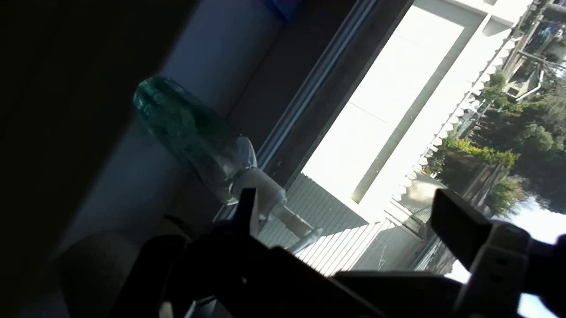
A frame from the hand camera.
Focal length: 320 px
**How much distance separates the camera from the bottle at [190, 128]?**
Close to 23.5 cm.

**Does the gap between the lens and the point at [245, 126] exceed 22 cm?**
Yes.

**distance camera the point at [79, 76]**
Maybe 30.6 cm.

